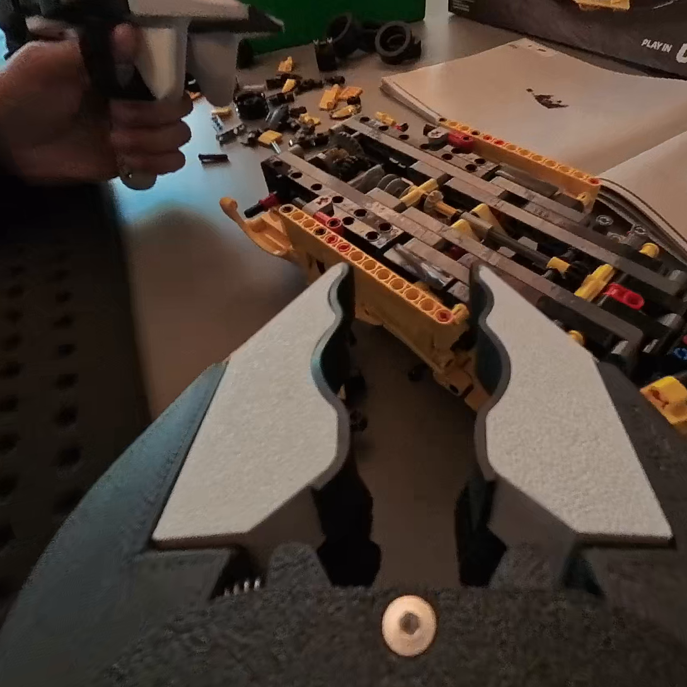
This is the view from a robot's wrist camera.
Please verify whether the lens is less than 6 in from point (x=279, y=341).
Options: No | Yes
Yes
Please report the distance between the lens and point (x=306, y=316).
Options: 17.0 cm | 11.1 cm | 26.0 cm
11.1 cm
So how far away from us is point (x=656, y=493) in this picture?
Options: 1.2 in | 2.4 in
2.4 in
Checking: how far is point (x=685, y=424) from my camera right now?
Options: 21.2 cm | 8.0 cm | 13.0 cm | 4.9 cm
13.0 cm
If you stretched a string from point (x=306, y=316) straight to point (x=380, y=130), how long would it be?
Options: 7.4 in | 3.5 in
7.4 in
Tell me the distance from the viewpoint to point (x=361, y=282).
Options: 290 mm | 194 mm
194 mm
